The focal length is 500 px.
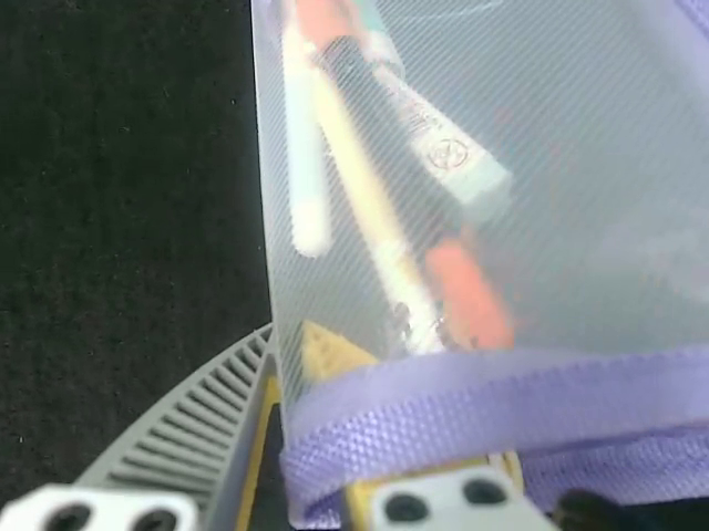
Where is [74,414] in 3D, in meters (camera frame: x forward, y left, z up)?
(0.260, 0.137, -0.080)

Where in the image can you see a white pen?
[305,166]

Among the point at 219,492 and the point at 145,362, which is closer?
the point at 219,492

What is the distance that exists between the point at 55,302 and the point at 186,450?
7.80 inches

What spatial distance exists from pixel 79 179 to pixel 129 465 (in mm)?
192

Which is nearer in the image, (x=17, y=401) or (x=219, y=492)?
(x=219, y=492)

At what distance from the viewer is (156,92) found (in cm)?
22.6

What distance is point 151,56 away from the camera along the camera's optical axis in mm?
223

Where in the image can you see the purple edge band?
[465, 402]

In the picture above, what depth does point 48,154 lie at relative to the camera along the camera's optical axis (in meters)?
0.232

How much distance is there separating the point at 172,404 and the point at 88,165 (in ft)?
0.581

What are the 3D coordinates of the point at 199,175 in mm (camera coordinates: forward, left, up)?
(234, 66, 38)

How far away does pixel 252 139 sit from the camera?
23.0cm

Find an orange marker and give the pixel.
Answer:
[465,292]

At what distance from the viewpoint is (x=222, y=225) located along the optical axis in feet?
0.785

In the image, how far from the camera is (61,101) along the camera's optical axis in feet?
0.744

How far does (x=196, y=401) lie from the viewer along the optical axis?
96mm

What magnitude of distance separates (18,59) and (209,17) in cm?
8.8

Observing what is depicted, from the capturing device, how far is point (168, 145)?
0.758ft
